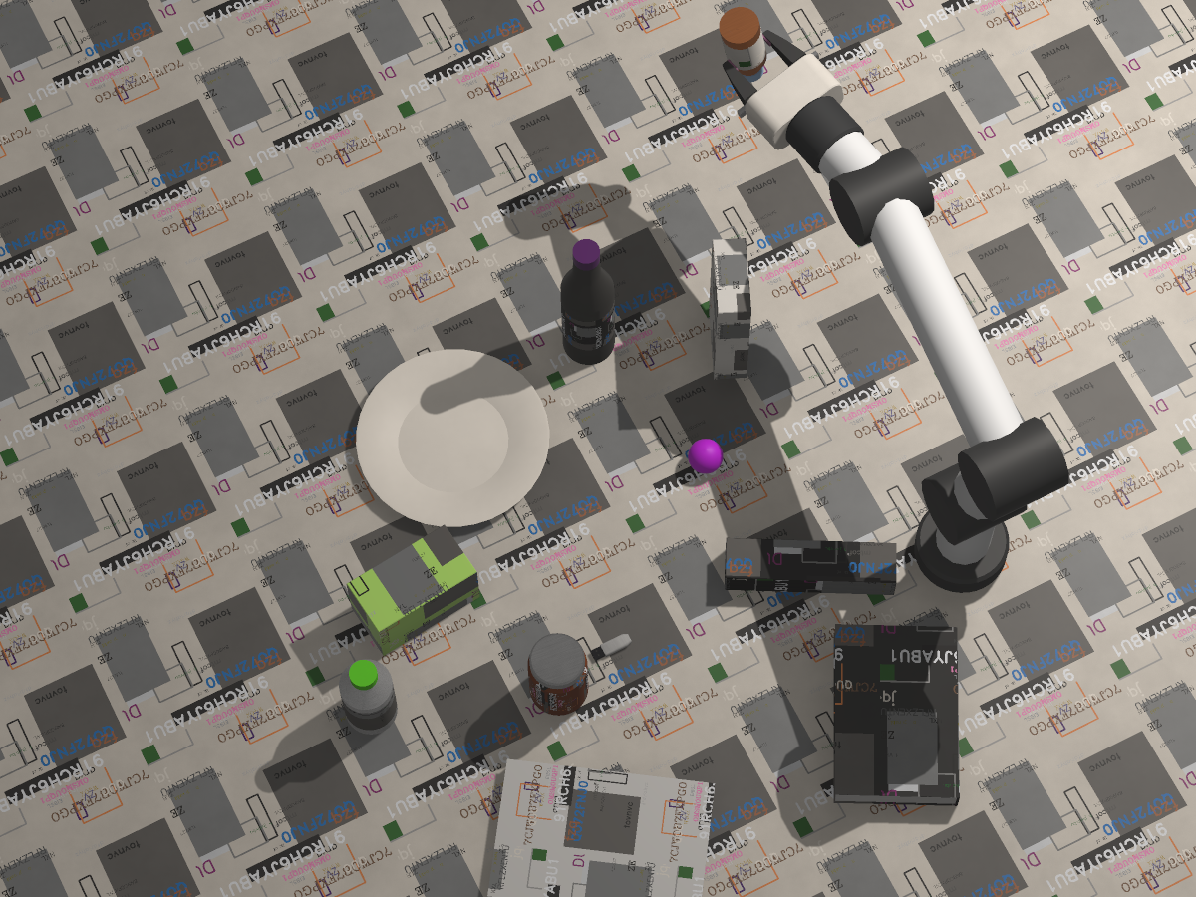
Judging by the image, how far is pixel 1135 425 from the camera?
3727 millimetres

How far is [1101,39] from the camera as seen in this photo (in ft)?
12.873

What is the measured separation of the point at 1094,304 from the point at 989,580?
375mm

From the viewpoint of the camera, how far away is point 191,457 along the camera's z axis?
12.210 feet

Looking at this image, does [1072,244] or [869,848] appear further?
[1072,244]

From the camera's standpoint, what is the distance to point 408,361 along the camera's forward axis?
3749mm

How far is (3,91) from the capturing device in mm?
3910

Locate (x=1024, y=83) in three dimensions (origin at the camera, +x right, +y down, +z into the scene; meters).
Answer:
(0.507, -0.434, 3.901)

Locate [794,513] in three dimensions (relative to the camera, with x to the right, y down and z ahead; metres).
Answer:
(0.221, 0.073, 3.688)

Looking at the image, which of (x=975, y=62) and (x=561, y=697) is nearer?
(x=561, y=697)

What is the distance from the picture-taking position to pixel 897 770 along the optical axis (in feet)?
11.604

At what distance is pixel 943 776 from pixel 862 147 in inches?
26.85

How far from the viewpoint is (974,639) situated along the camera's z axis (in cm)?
362.8

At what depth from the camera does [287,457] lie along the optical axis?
3.721 m

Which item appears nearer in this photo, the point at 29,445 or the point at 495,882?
the point at 495,882

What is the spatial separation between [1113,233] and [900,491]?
1.363 ft

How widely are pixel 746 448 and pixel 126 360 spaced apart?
0.719m
